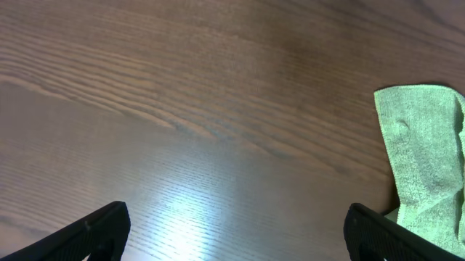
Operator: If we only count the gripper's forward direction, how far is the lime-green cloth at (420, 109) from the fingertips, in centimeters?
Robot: 21.4
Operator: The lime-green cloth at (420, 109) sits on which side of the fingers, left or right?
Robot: right
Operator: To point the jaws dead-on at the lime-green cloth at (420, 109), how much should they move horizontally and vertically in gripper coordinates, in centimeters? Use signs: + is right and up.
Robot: (24.2, -3.6)
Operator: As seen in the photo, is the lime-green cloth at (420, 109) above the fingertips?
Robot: yes
